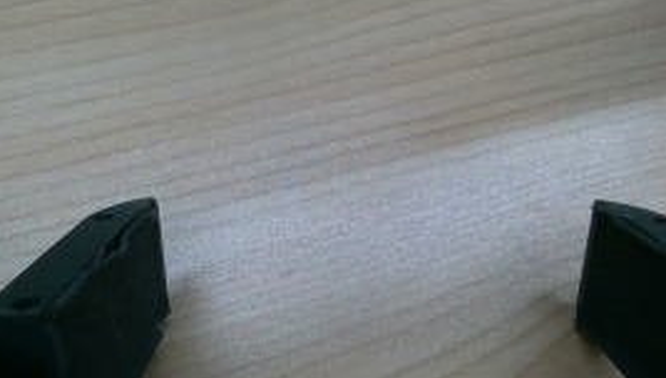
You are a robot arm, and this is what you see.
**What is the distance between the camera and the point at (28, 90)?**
126 millimetres

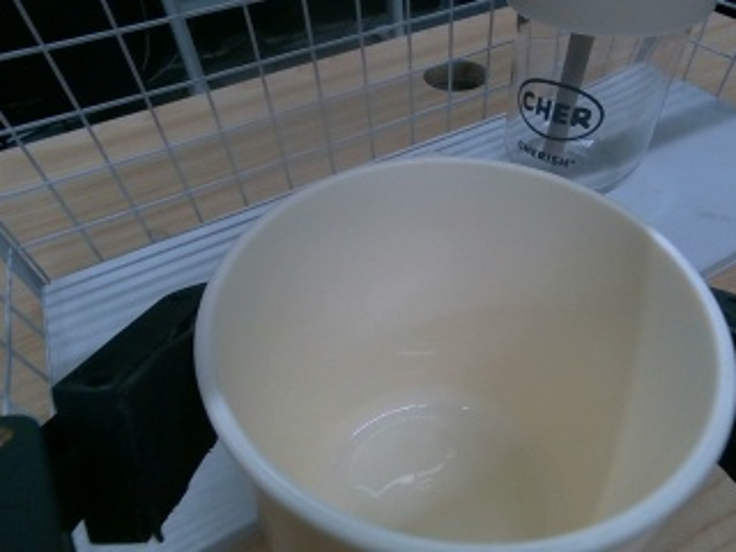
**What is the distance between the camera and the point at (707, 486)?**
168 millimetres

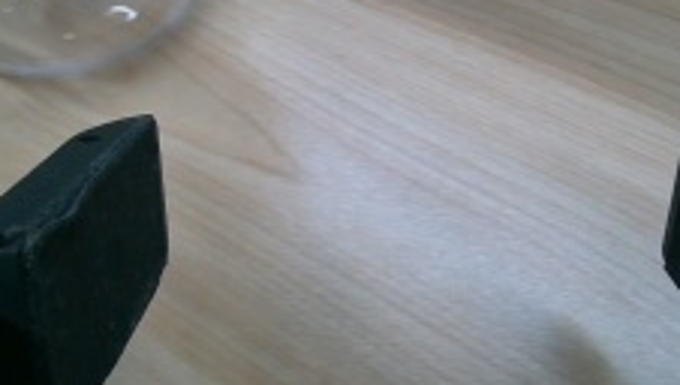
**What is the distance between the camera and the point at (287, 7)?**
165 millimetres

